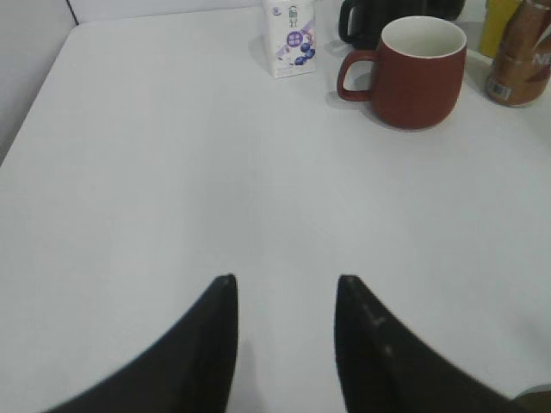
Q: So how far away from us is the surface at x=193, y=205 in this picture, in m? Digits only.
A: 0.380
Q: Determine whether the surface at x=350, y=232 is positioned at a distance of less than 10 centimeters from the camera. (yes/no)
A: No.
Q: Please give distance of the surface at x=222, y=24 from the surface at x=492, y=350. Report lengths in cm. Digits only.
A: 53.1
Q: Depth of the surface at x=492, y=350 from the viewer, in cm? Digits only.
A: 27.8
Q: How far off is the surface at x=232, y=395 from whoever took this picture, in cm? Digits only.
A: 27.0
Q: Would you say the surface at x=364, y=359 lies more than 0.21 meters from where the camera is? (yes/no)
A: No.
